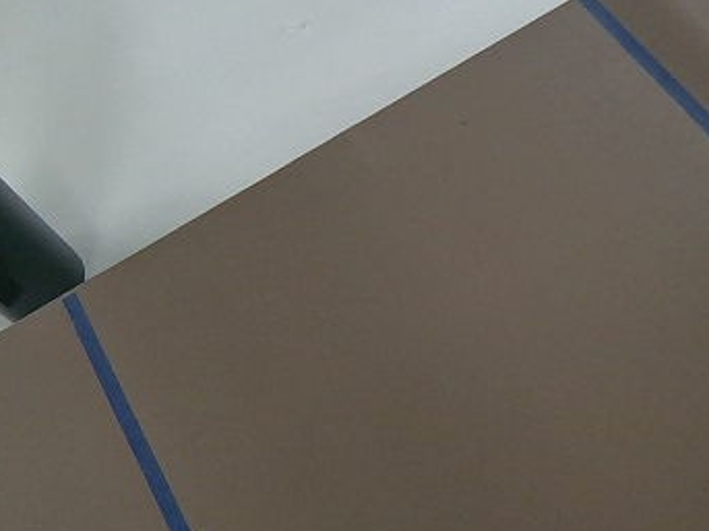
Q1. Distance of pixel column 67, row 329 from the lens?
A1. ~0.629 m

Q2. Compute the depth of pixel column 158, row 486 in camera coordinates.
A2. ~0.566 m

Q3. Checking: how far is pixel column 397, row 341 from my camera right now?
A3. ~0.574 m

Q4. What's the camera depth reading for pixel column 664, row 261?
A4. ~0.560 m

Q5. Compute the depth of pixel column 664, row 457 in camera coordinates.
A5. ~0.507 m

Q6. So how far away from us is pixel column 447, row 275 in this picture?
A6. ~0.587 m

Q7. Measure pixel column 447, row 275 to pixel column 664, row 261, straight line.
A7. ~0.131 m

